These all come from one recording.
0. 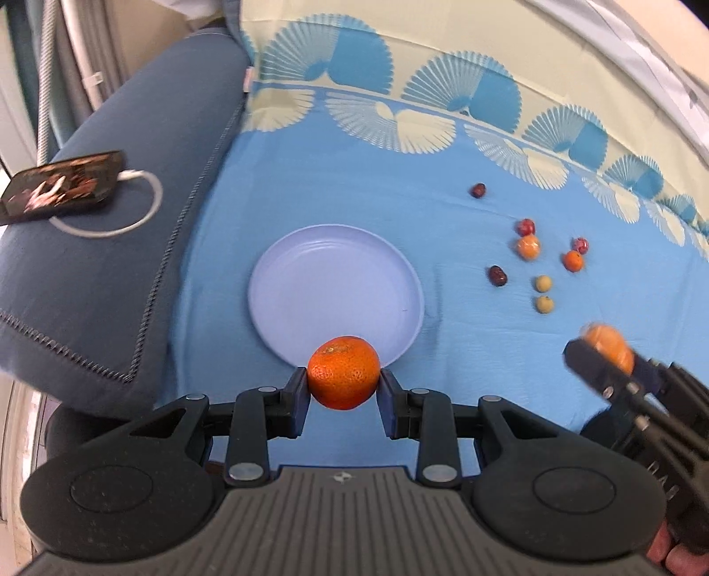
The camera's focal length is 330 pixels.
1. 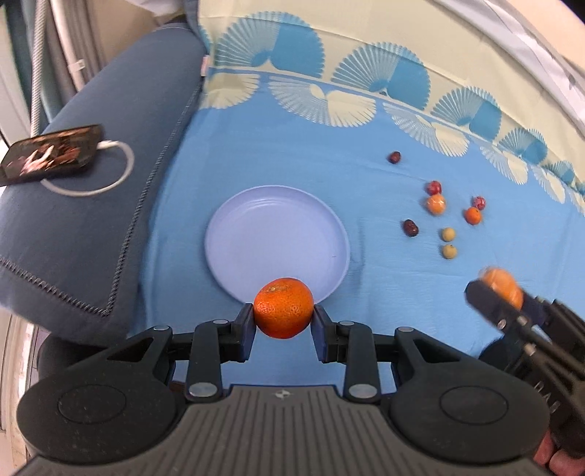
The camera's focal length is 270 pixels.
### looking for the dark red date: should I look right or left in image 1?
Right.

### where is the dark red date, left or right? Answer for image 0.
Right.

